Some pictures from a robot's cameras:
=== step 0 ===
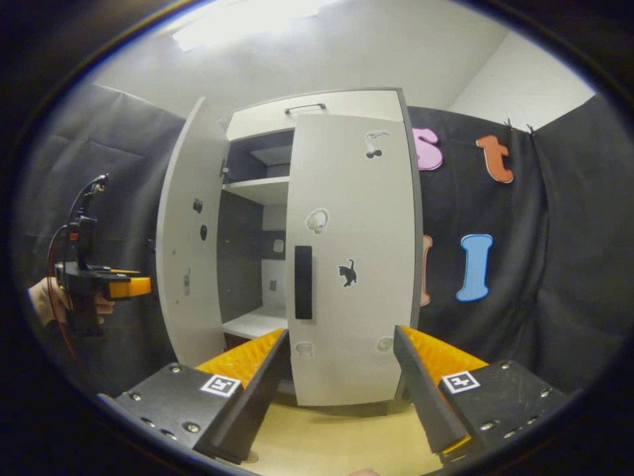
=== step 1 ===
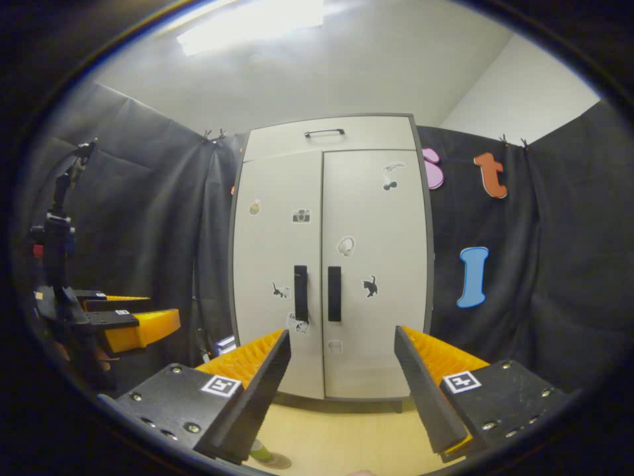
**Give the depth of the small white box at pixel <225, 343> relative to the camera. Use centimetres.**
approx. 60.3 cm

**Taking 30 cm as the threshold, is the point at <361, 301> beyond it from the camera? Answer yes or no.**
yes

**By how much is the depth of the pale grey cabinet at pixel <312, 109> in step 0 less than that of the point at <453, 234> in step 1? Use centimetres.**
29.1 cm

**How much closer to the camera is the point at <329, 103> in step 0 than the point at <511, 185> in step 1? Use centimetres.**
23.7 cm

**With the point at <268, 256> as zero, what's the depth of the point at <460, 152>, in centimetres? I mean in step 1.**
approx. 26.1 cm

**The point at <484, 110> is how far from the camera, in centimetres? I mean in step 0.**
approx. 100.0 cm

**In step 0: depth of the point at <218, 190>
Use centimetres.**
approx. 52.0 cm

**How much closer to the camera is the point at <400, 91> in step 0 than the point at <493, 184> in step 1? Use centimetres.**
30.4 cm

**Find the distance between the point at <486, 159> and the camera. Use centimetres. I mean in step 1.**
approx. 75.9 cm

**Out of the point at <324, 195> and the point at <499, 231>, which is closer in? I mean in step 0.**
the point at <324, 195>

